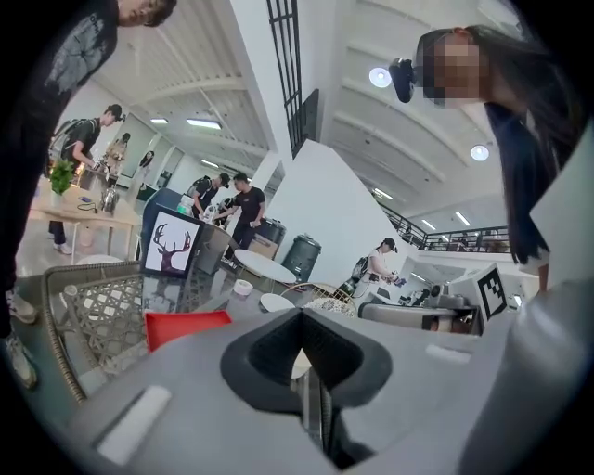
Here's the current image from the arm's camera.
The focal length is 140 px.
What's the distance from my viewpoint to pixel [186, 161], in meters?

approximately 4.43m

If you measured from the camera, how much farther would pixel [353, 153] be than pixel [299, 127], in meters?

approximately 2.26m

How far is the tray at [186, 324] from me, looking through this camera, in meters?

approximately 0.23m

